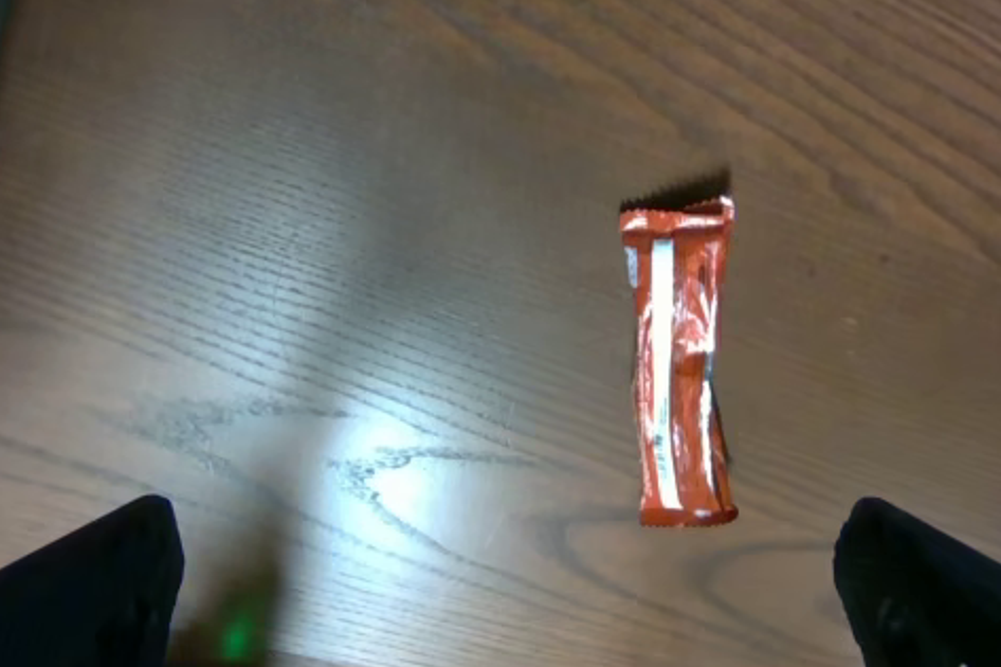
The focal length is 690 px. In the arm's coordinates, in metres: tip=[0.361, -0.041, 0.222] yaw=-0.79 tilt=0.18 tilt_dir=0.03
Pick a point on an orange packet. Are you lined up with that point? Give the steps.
Orange packet: at (678, 240)
Spot straight below the gripper: (441, 205)
Error right in the image ≈ 0.107 m
Error up in the image ≈ -0.013 m
Image right, in the arm's axes = (cos(yaw), sin(yaw)) = (cos(-0.79), sin(-0.79)) = (0.704, -0.710)
Image up, in the arm's axes = (-sin(yaw), cos(yaw)) = (0.710, 0.704)
Move = error right × image right + error up × image up = 0.107 × (0.704, -0.710) + (-0.013) × (0.710, 0.704) = (0.066, -0.085) m
New position = tip + move = (0.361, -0.041) + (0.066, -0.085) = (0.427, -0.126) m
Distance to move = √(0.066² + (-0.085)²) = 0.108 m
Lined up (within 0.02 m)? 0.108 ≥ 0.02, so no
